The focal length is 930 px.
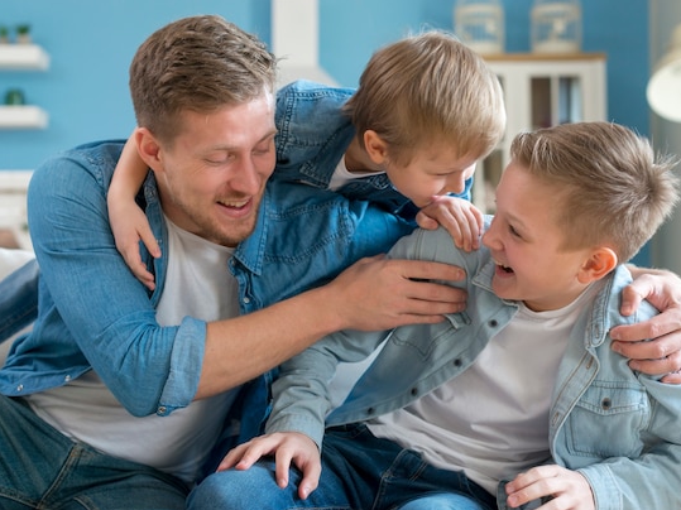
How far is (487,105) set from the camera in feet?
4.89

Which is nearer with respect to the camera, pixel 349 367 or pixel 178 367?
pixel 178 367

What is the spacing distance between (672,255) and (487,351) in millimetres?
3760

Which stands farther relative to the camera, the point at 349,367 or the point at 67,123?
the point at 67,123

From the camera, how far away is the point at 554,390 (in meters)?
1.34

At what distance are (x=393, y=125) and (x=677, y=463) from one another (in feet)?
2.16

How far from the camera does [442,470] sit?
4.52 ft

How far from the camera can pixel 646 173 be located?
4.30 feet

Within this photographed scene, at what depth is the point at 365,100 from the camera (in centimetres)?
155

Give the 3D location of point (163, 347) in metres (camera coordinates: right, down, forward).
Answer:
(-0.25, 0.13, 1.33)

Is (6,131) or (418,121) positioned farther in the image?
(6,131)

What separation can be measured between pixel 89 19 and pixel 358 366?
4043mm

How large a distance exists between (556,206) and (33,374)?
91cm

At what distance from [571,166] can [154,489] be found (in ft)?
2.69

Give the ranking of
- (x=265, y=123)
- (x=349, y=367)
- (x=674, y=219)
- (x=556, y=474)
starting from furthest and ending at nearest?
(x=674, y=219) > (x=349, y=367) > (x=265, y=123) > (x=556, y=474)

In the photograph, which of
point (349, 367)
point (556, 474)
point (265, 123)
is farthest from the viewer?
point (349, 367)

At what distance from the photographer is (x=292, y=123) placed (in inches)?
61.8

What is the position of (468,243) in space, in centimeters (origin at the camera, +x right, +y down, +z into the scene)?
(20, -2, 143)

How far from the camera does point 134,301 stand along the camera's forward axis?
54.7 inches

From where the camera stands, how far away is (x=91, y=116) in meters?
5.24

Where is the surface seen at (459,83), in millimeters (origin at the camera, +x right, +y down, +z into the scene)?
(188, -271, 1475)

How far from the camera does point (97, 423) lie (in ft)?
5.10

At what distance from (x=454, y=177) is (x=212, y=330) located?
47cm
